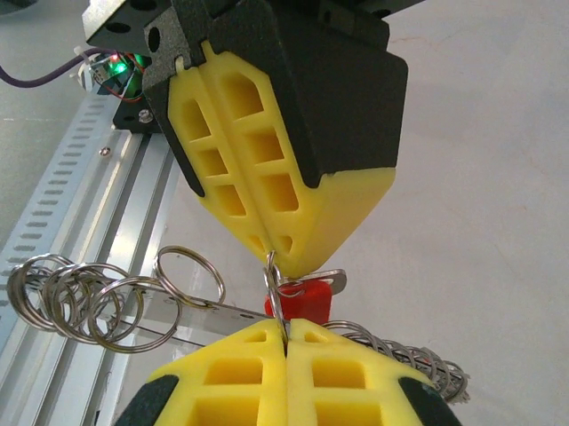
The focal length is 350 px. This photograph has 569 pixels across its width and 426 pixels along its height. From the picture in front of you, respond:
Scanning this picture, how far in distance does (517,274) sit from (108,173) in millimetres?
339

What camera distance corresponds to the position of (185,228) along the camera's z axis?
278mm

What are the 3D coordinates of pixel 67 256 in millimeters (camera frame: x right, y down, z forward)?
(-169, 34, 272)

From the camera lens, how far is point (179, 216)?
11.21 inches

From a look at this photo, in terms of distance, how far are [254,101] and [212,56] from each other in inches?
0.53

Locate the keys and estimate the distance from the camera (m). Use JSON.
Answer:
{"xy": [305, 303], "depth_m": 0.104}

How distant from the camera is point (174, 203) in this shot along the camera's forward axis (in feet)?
0.957

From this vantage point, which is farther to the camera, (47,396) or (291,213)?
(47,396)

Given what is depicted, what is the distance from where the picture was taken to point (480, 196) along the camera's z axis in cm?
27.4

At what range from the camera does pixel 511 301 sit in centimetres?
22.9

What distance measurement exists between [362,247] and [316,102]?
0.654 feet

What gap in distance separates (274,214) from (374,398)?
0.048 metres

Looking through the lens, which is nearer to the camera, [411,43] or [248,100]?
[248,100]

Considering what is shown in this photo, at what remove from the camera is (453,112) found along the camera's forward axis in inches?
12.81

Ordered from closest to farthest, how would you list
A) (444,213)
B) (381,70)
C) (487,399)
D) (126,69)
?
(381,70), (487,399), (444,213), (126,69)

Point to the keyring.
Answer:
[404,359]

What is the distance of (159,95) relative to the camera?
94 millimetres

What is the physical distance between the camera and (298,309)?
10.3 centimetres

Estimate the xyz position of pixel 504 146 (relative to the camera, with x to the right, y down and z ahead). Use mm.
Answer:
(192, -57, 299)
